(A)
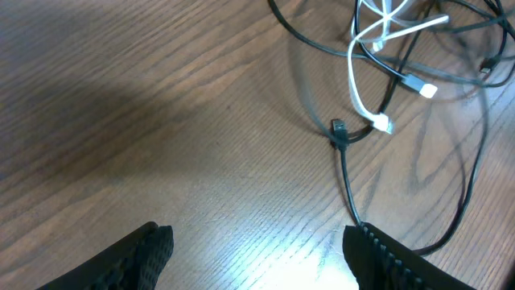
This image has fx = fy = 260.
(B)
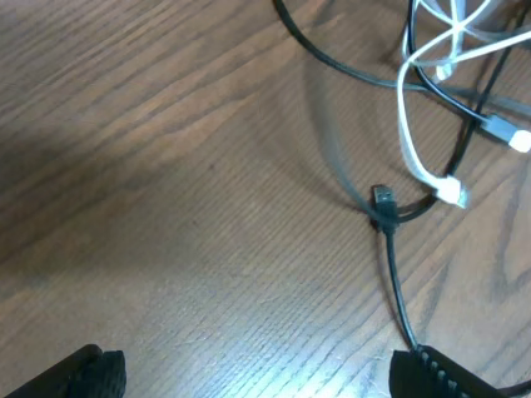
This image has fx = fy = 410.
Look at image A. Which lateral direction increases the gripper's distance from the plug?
left
